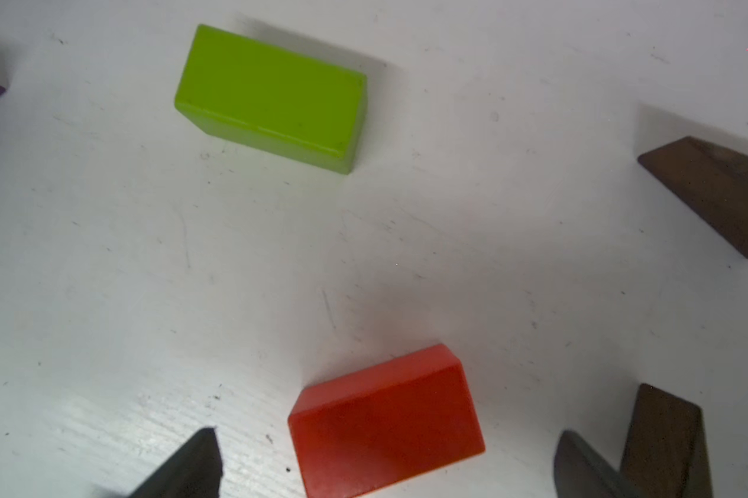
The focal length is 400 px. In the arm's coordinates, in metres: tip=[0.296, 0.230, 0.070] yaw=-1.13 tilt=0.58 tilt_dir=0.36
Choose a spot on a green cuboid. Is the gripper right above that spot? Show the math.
Green cuboid: at (272, 100)
Where the gripper would land: (372, 408)
Gap right in the image ≈ -0.035 m
Gap up in the image ≈ 0.095 m
Image right, in the arm's axes = (cos(yaw), sin(yaw)) = (cos(-1.13), sin(-1.13)) = (0.427, -0.904)
Image up, in the arm's axes = (-sin(yaw), cos(yaw)) = (0.904, 0.427)
Move = gap right × image right + gap up × image up = -0.035 × (0.427, -0.904) + 0.095 × (0.904, 0.427) = (0.071, 0.072) m
Goal = tip + move = (0.296, 0.230) + (0.071, 0.072) = (0.367, 0.302) m
Distance to move = √(0.071² + 0.072²) = 0.101 m
Lined up (within 0.02 m)? 0.101 ≥ 0.02, so no
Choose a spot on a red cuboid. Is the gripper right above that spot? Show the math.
Red cuboid: at (387, 429)
Where the gripper would land: (372, 408)
Gap right in the image ≈ 0.005 m
Gap up in the image ≈ -0.006 m
Image right, in the arm's axes = (cos(yaw), sin(yaw)) = (cos(-1.13), sin(-1.13)) = (0.427, -0.904)
Image up, in the arm's axes = (-sin(yaw), cos(yaw)) = (0.904, 0.427)
Move = gap right × image right + gap up × image up = 0.005 × (0.427, -0.904) + (-0.006) × (0.904, 0.427) = (-0.003, -0.007) m
Goal = tip + move = (0.296, 0.230) + (-0.003, -0.007) = (0.293, 0.223) m
Distance to move = √((-0.003)² + (-0.007)²) = 0.008 m
Lined up (within 0.02 m)? 0.008 < 0.02, so yes
